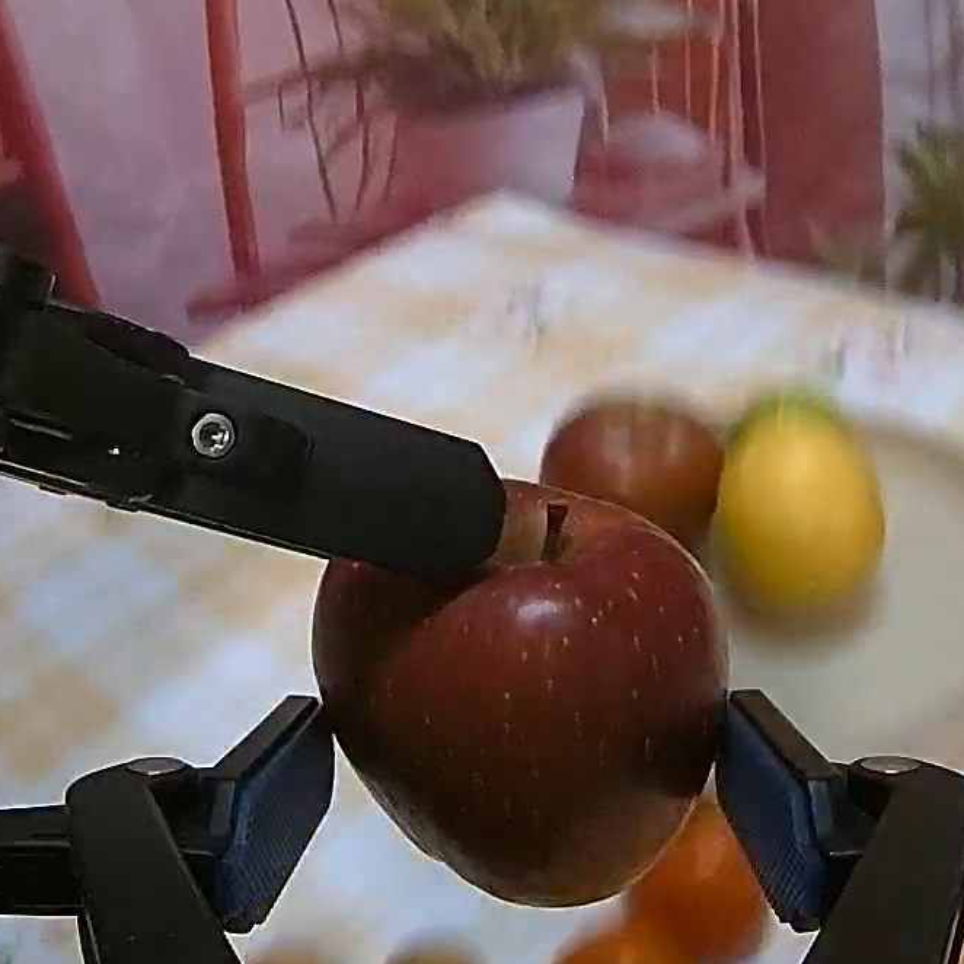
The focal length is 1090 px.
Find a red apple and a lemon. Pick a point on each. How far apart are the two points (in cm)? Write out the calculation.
Red apple: at (529, 718), depth ≈ 12.1 cm
Lemon: at (804, 522), depth ≈ 33.9 cm
Offset in the image plane ≈ 8.9 cm
Depth offset = 33.9 - 12.1 = 21.8 cm
Total distance = sqrt(offset in the image plane^2 + depth offset^2) = sqrt(8.9^2 + 21.8^2) = 23.5 cm
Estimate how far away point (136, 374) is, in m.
0.112
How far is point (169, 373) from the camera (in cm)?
11.7
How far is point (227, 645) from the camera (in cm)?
40.3
